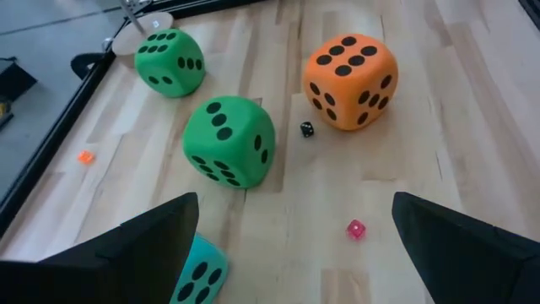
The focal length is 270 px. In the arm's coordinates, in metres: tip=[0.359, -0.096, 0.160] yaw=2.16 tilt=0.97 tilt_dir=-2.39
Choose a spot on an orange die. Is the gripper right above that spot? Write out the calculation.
Orange die: at (349, 81)
Where the gripper would land: (329, 281)
Error right in the image ~ 0.046 m
Error up in the image ~ 0.173 m
Image right, in the arm's axes = (cos(yaw), sin(yaw)) = (cos(2.16), sin(2.16)) = (-0.556, 0.831)
Image up, in the arm's axes = (-sin(yaw), cos(yaw)) = (-0.831, -0.556)
Move = error right * image right + error up * image up = 0.046 * (-0.556, 0.831) + 0.173 * (-0.831, -0.556) = (-0.169, -0.058) m
Goal = tip + move = (0.359, -0.096) + (-0.169, -0.058) = (0.190, -0.154) m
Length of the move = sqrt((-0.169)**2 + (-0.058)**2) = 0.179 m
Lined up (within 0.02 m)? 0.179 >= 0.02, so no
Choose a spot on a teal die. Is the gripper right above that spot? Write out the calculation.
Teal die: at (205, 270)
Where the gripper would land: (329, 281)
Error right in the image ~ -0.101 m
Error up in the image ~ 0.005 m
Image right, in the arm's axes = (cos(yaw), sin(yaw)) = (cos(2.16), sin(2.16)) = (-0.556, 0.831)
Image up, in the arm's axes = (-sin(yaw), cos(yaw)) = (-0.831, -0.556)
Move = error right * image right + error up * image up = -0.101 * (-0.556, 0.831) + 0.005 * (-0.831, -0.556) = (0.052, -0.087) m
Goal = tip + move = (0.359, -0.096) + (0.052, -0.087) = (0.411, -0.183) m
Length of the move = sqrt(0.052**2 + (-0.087)**2) = 0.101 m
Lined up (within 0.02 m)? 0.101 >= 0.02, so no
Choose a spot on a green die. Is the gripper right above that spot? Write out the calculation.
Green die: at (229, 133)
Where the gripper would land: (329, 281)
Error right in the image ~ -0.079 m
Error up in the image ~ 0.127 m
Image right, in the arm's axes = (cos(yaw), sin(yaw)) = (cos(2.16), sin(2.16)) = (-0.556, 0.831)
Image up, in the arm's axes = (-sin(yaw), cos(yaw)) = (-0.831, -0.556)
Move = error right * image right + error up * image up = -0.079 * (-0.556, 0.831) + 0.127 * (-0.831, -0.556) = (-0.062, -0.136) m
Goal = tip + move = (0.359, -0.096) + (-0.062, -0.136) = (0.297, -0.232) m
Length of the move = sqrt((-0.062)**2 + (-0.136)**2) = 0.149 m
Lined up (within 0.02 m)? 0.149 >= 0.02, so no
